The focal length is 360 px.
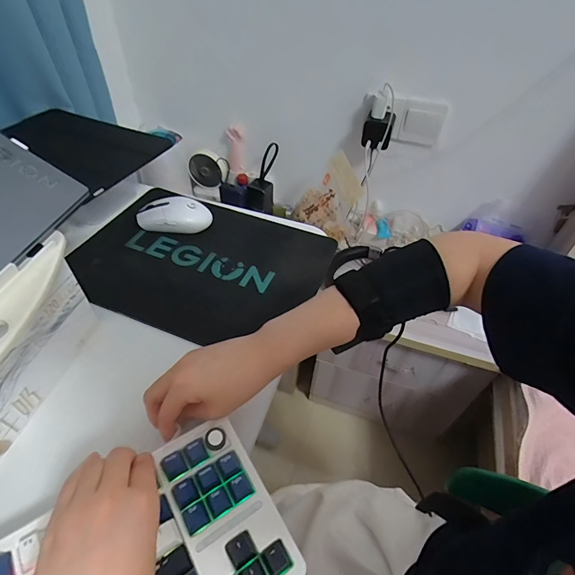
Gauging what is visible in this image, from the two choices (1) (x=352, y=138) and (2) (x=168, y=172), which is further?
(2) (x=168, y=172)

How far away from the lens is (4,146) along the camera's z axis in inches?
12.54

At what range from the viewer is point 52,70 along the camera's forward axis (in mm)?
579

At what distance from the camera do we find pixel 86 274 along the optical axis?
490 millimetres

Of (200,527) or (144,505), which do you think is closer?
(144,505)

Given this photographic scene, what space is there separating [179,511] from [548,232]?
3.160 ft

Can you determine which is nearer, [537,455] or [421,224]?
[537,455]

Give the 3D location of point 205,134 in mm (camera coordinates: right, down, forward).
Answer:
(-232, -435, 1021)

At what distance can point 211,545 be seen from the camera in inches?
10.78

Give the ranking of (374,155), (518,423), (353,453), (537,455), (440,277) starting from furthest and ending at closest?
(353,453), (374,155), (518,423), (537,455), (440,277)

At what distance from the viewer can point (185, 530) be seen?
277mm

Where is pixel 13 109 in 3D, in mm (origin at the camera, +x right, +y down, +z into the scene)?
(-464, -302, 609)

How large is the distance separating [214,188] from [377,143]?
49.7cm

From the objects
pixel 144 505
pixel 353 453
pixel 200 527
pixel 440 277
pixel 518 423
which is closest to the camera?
pixel 144 505

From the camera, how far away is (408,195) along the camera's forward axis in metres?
0.969

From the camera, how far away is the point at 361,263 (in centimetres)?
92.0

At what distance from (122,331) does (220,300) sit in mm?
122

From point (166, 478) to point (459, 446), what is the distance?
45.65 inches

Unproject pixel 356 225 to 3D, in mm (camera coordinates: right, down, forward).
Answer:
(199, -178, 1037)

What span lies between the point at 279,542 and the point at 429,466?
109.1 centimetres

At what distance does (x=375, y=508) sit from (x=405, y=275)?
36.5cm

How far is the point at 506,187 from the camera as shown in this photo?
1.042 metres

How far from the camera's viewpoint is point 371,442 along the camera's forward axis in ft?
3.772
